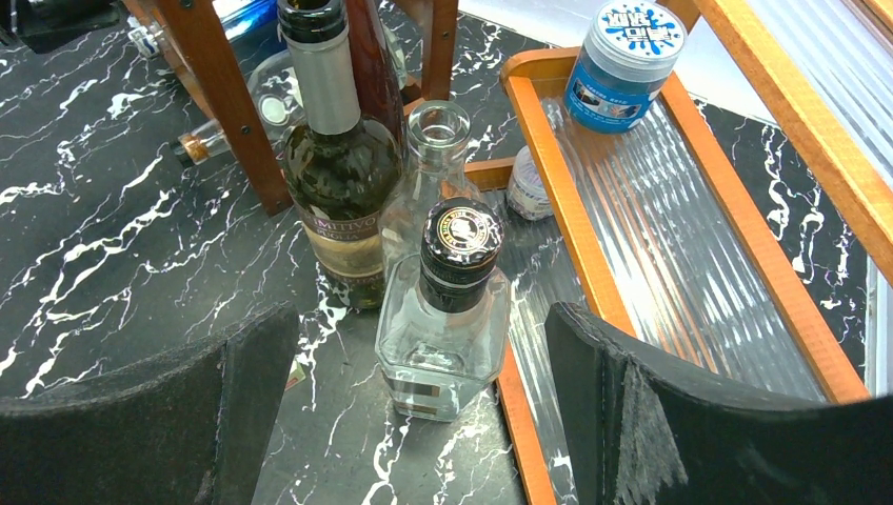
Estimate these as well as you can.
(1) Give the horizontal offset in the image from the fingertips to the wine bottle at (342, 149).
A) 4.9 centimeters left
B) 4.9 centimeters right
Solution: A)
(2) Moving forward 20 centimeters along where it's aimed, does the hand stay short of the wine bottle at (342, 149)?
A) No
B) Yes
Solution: A)
